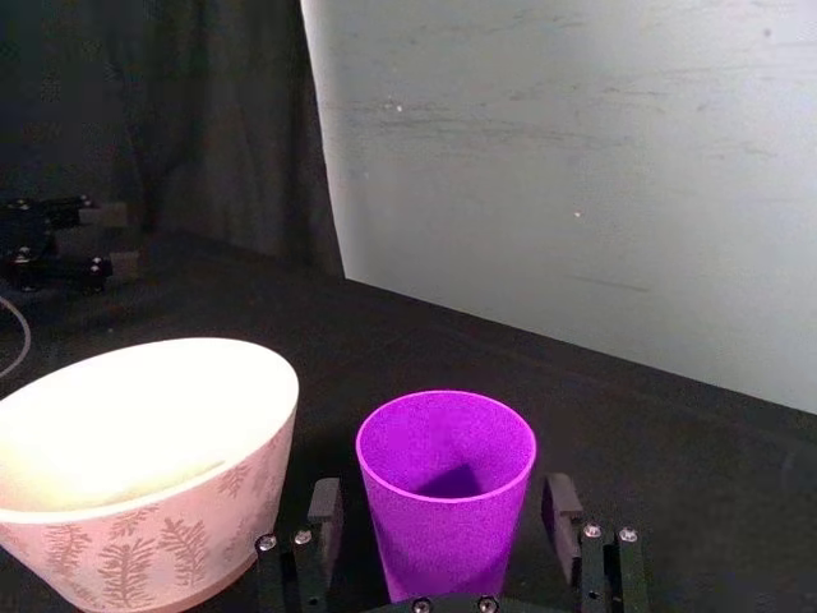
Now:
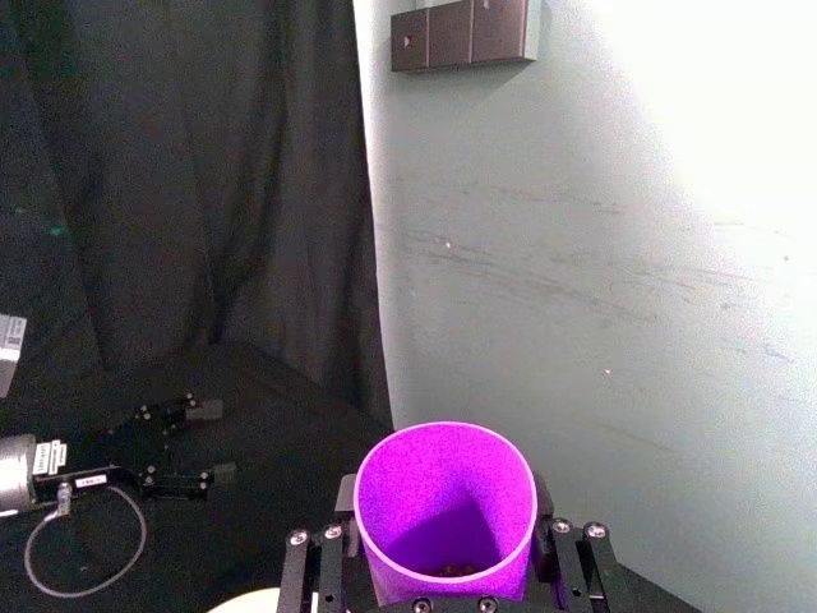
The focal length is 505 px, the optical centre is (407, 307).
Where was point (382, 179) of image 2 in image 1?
[323, 49]
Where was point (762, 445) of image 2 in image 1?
[745, 260]
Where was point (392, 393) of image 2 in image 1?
hidden
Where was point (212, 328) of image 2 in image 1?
[144, 219]
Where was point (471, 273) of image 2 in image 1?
[426, 136]
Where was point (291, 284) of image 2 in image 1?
[231, 170]
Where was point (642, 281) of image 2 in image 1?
[610, 100]
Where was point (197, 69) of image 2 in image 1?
out of view
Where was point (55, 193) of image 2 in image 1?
out of view
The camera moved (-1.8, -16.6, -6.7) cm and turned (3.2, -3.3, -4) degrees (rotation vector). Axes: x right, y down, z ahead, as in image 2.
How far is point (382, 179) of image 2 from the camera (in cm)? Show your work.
Match in image 1: (323, 49)
Lens distortion: small
With the camera's turn undone = (323, 49) rotated by (-3.2, 3.3, 4) degrees = (371, 81)
Parallax in y = 81 − 179 = -98 px
Pixels from centre = 81 − 307 = -226 px
Depth = (focal length × move down − pixels from centre × move ahead) / parallax = (505 × (-16.6) − (-226) × (-6.7)) / (-98) = (-8383 − 1514.2) / (-98) = -9897.2 / (-98) = 101.0 cm
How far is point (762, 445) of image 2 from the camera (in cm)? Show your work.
Match in image 1: (745, 260)
Lens distortion: small
With the camera's turn undone = (745, 260) rotated by (-3.2, 3.3, 4) degrees = (790, 313)
Parallax in y = 313 − 445 = -132 px
Pixels from centre = 313 − 307 = 6 px
Depth = (focal length × move down − pixels from centre × move ahead) / parallax = (505 × (-16.6) − 6 × (-6.7)) / (-132) = (-8383 − (-40.2)) / (-132) = -8342.8 / (-132) = 63.2 cm
